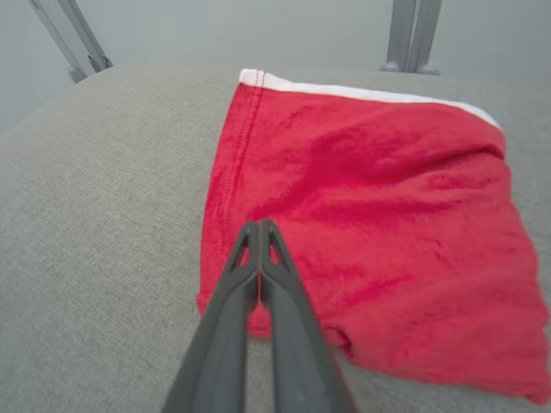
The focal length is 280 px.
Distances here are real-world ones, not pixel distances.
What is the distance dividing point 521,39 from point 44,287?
0.708 meters

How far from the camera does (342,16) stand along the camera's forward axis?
0.560 meters

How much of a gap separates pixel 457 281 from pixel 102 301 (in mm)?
201

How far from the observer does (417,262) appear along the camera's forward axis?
133mm

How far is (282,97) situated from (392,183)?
8.4cm

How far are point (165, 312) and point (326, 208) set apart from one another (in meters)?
0.115

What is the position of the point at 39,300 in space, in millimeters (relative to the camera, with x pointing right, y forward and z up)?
(-174, 191, -70)

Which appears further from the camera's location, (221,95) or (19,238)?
(221,95)

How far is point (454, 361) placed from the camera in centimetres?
10.5

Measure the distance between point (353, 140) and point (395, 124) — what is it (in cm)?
2.4

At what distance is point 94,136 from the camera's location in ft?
1.031

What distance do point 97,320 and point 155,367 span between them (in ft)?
0.184

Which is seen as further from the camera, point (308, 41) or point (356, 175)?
point (308, 41)

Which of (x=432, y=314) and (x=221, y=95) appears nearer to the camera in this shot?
(x=432, y=314)

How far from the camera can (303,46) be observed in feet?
2.096

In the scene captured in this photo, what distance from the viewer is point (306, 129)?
168 mm

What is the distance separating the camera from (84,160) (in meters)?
0.284

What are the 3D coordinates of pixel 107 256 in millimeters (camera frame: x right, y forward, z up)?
(-126, 201, -38)

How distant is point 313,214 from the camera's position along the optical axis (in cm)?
15.8

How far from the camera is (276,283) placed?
7.4cm

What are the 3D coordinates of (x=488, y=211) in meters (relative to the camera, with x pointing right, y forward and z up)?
(0.100, 0.140, -0.003)

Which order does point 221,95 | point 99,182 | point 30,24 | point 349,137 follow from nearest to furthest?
point 349,137 → point 99,182 → point 221,95 → point 30,24

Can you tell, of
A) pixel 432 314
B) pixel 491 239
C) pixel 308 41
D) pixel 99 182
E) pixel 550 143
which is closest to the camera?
pixel 432 314
